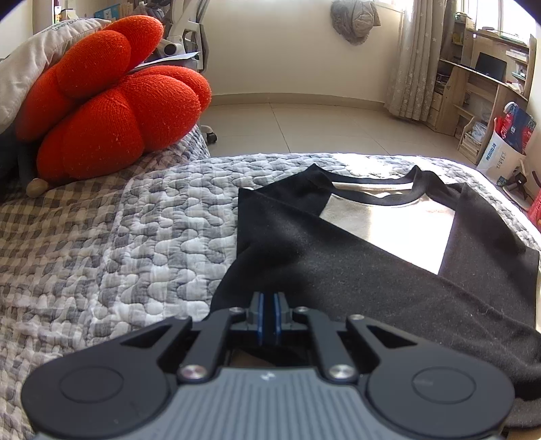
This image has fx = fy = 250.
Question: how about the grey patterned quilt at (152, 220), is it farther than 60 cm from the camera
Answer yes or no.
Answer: No

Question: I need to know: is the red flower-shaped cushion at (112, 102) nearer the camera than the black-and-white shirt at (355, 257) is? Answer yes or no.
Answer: No

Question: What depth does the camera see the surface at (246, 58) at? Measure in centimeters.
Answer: I'd say 164.6 cm.

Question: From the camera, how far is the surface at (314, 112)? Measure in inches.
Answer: Depth: 68.7 in.

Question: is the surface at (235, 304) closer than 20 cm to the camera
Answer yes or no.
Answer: Yes

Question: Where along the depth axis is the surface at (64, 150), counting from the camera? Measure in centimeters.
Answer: I'd say 26.4 cm.

